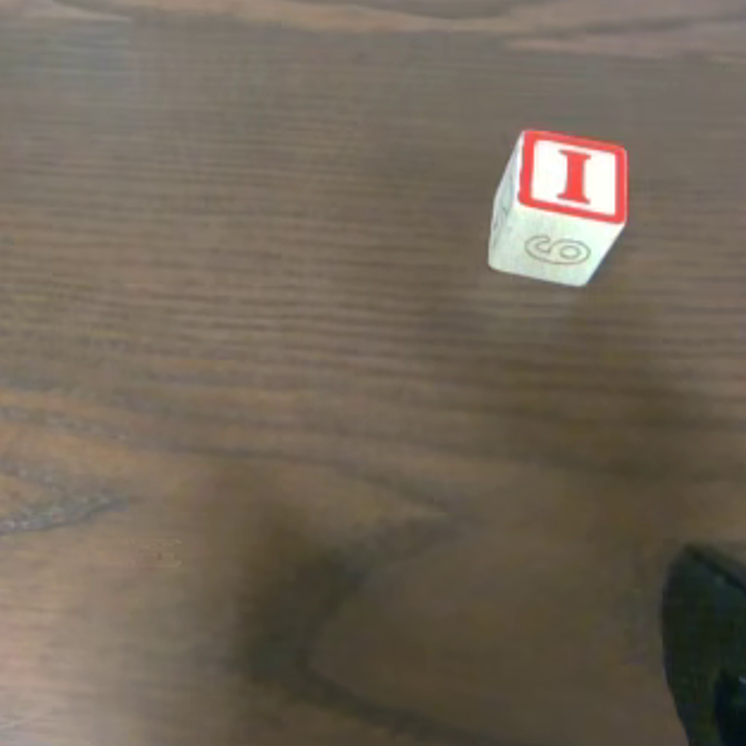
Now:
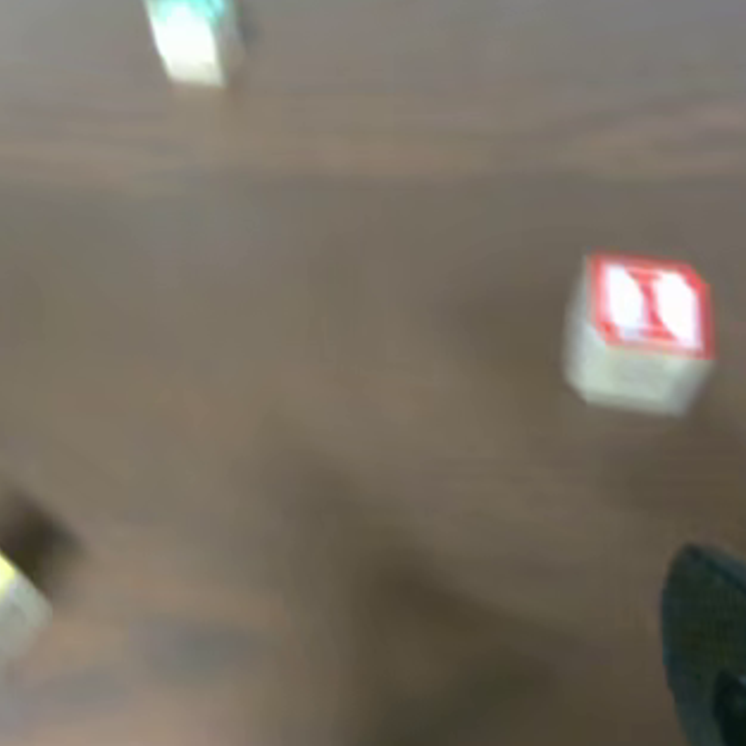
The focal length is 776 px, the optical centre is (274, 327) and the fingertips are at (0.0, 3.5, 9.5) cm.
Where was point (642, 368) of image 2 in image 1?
[556, 237]
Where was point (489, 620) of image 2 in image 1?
[377, 487]
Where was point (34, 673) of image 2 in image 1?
out of view
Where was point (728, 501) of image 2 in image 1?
[619, 373]
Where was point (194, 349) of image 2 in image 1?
[93, 198]
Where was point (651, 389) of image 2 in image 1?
[561, 258]
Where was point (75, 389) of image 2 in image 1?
out of view
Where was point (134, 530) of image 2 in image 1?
[11, 381]
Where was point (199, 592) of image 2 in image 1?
[71, 447]
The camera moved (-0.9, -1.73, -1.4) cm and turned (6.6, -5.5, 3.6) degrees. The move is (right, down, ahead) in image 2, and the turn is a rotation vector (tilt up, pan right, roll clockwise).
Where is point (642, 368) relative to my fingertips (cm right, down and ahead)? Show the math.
Match in image 1: (556, 237)
Lens distortion: small
Corrected for the turn = (556, 237) rotated by (-6.6, 5.5, -3.6) degrees = (637, 305)
Disparity in y = 305 - 368 = -63 px
Pixels from centre = 305 - 327 = -22 px
Depth = (focal length · move down - pixels from centre · move ahead) / disparity = (776 · (-1.73) - (-22) · (-1.4)) / (-63) = (-1342.48 - 30.8) / (-63) = -1373.28 / (-63) = 21.8 cm
Right of the camera = (x - centre x) · depth / focal length = (642 - 274) · 21.8 / 776 = 10.3 cm
Down from the camera = (y - centre y) · depth / focal length = (368 - 327) · 21.8 / 776 = 1.2 cm
From the fingertips = (right, down, depth) - fingertips = (10.3, 1.2, 21.8) - (0.0, 3.5, 9.5) = (10.3, -2.3, 12.3) cm
Between the fingers? no
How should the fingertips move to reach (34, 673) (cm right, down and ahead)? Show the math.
Match in image 1: out of view, so can't triangulate
Depth ≈ 20.7 cm
Right of the camera = (x - centre x) · depth / focal length = (34 - 274) · 20.7 / 776 = -6.4 cm
Down from the camera = (y - centre y) · depth / focal length = (673 - 327) · 20.7 / 776 = 9.2 cm
From the fingertips = (right, down, depth) - fingertips = (-6.4, 9.2, 20.7) - (0.0, 3.5, 9.5) = (-6.4, 5.7, 11.2) cm
Between the fingers? no
